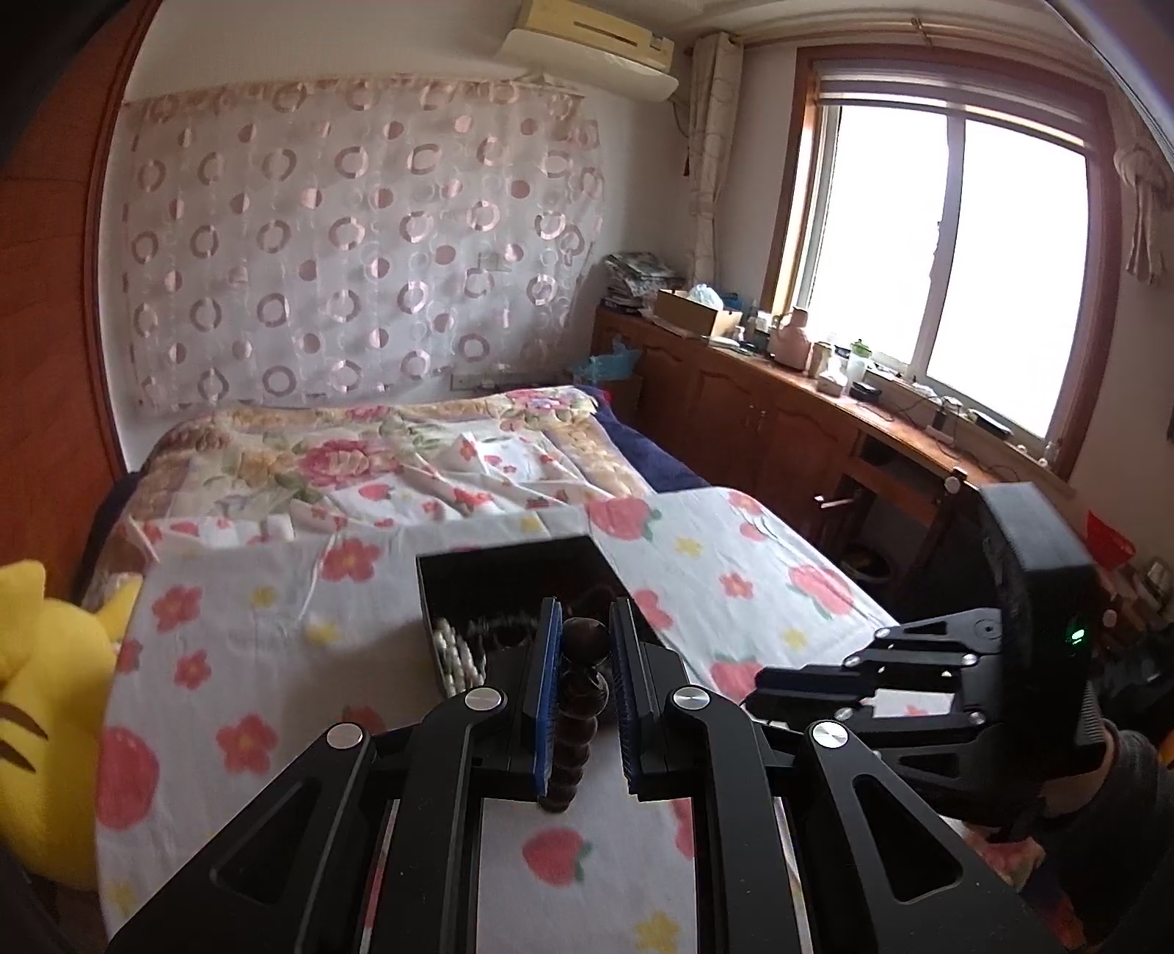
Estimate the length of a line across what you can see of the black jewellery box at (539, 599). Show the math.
True size ~ 13.4 cm
Edges: (426, 627), (620, 581)
Apparent size = sqrt((620 - 426)**2 + (627 - 581)**2) = 199 px
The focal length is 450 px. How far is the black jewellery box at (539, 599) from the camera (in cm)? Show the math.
Depth = focal length * true size / apparent size = 450 * 13.4 / 199 = 30.3 cm
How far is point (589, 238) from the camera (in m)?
1.978
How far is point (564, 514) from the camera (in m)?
0.458
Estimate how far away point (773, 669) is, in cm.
19.5
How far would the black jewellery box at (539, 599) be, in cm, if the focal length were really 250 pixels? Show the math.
Depth = focal length * true size / apparent size = 250 * 13.4 / 199 = 16.8 cm
